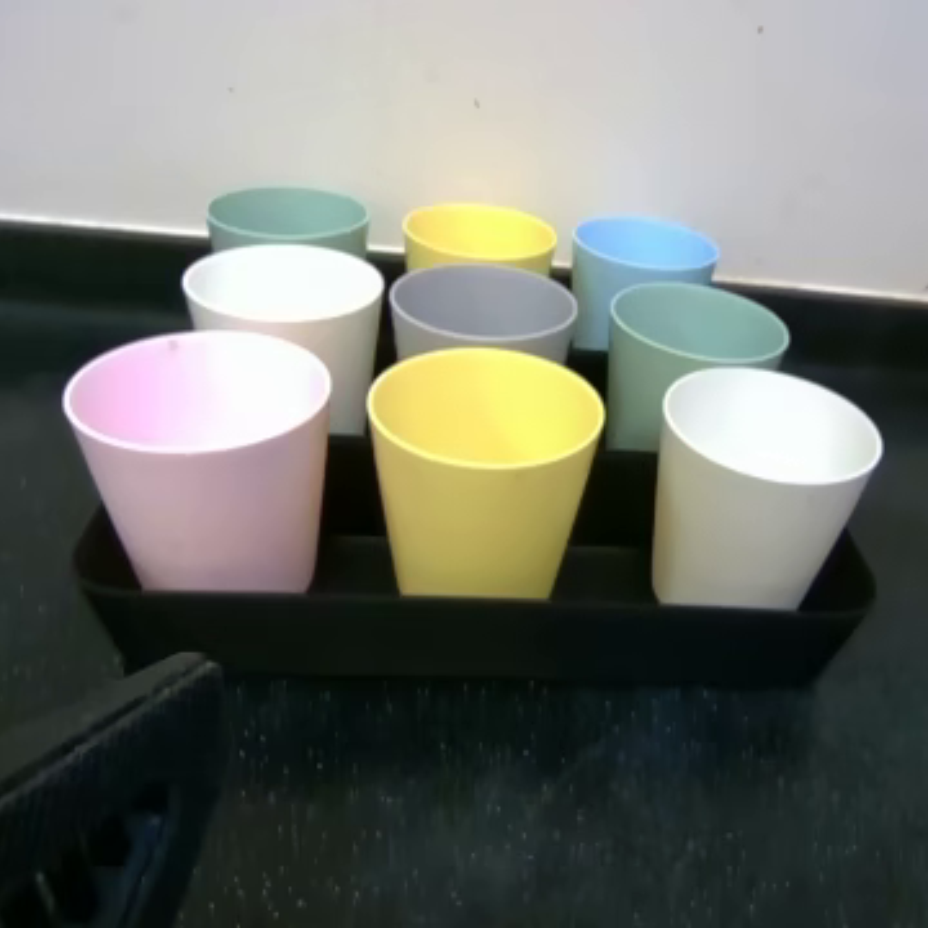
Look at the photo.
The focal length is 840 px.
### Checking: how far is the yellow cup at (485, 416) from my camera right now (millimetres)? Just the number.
312

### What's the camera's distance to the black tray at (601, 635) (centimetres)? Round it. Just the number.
28

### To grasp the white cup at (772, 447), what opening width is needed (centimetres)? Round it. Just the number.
7

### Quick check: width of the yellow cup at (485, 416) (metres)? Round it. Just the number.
0.07

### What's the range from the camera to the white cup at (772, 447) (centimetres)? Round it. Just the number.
32

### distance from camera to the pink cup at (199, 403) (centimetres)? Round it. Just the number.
29

